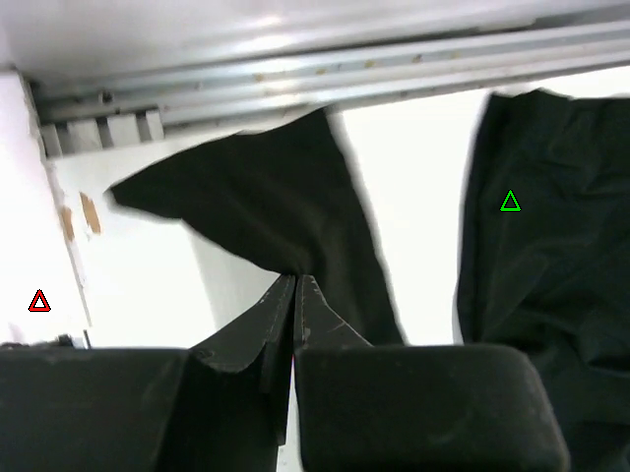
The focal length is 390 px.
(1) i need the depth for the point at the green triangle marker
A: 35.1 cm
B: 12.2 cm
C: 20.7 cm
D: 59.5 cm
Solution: A: 35.1 cm
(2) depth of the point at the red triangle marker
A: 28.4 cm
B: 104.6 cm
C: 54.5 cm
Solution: A: 28.4 cm
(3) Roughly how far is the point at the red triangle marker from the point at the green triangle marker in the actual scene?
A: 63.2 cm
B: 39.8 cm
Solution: B: 39.8 cm
